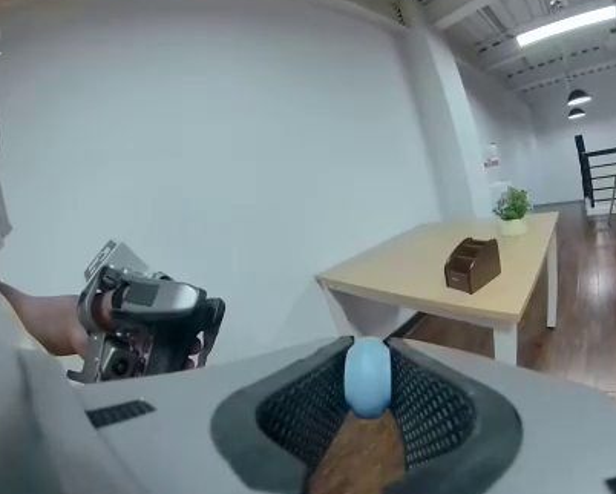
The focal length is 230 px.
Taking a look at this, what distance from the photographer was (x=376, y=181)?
1.342 meters

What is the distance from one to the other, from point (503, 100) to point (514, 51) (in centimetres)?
83.4

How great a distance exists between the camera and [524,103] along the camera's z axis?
2456mm

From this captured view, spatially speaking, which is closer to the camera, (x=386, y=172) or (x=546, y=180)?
(x=386, y=172)

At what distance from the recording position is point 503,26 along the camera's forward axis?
124.1 centimetres

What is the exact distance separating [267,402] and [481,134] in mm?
3054

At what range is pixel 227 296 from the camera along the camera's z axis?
105.6 cm

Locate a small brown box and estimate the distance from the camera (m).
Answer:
(471, 264), 0.514 m

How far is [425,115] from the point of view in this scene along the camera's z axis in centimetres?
151.3

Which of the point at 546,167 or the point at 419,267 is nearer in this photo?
the point at 419,267

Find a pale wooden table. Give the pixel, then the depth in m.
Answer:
(425, 276), 0.747 m

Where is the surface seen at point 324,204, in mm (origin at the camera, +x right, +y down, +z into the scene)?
(82, -227, 1215)

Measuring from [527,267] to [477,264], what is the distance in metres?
0.219

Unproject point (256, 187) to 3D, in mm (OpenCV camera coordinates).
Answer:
(-247, -271, 1069)

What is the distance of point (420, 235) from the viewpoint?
4.170ft

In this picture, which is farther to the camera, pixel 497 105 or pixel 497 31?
pixel 497 105

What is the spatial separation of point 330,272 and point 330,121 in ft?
2.761

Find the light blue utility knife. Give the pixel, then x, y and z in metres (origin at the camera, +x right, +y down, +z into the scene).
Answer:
[366,378], at (0.023, 0.059, 0.092)

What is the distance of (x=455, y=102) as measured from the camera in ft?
4.434

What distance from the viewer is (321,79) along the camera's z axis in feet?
3.706
